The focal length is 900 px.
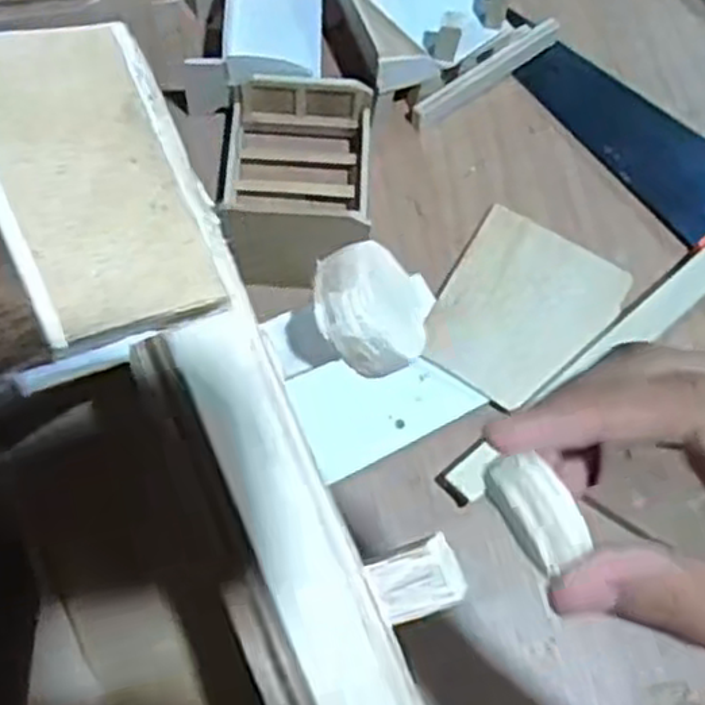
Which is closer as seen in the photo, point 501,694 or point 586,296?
point 501,694

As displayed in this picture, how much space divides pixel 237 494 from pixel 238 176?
61.3cm

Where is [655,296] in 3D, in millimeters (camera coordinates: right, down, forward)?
(250, -48, 765)

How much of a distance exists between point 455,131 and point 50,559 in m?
0.66

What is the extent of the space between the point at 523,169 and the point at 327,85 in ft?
0.64

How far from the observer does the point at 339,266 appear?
20.4 cm

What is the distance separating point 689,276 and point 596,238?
81 millimetres

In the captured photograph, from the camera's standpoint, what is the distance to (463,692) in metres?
0.66

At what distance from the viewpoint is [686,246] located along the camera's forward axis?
0.78 m

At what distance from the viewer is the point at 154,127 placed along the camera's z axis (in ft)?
0.68

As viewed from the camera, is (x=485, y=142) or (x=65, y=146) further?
(x=485, y=142)

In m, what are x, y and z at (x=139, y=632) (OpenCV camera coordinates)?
(-0.058, 0.076, 0.248)

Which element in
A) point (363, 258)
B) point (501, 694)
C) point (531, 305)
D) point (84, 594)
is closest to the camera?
point (363, 258)

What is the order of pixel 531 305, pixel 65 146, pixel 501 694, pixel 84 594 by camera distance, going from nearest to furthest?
1. pixel 65 146
2. pixel 84 594
3. pixel 501 694
4. pixel 531 305

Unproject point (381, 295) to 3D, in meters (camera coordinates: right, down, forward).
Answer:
(0.006, -0.013, 0.205)

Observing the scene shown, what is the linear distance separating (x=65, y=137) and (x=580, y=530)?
14.3cm

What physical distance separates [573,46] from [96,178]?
30.49 inches

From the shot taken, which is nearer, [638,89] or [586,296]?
[586,296]

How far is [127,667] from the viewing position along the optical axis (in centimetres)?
24.9

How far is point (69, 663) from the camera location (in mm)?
250

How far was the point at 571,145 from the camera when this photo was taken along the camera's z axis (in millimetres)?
823

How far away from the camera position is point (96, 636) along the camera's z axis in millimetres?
252

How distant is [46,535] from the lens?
0.25 metres
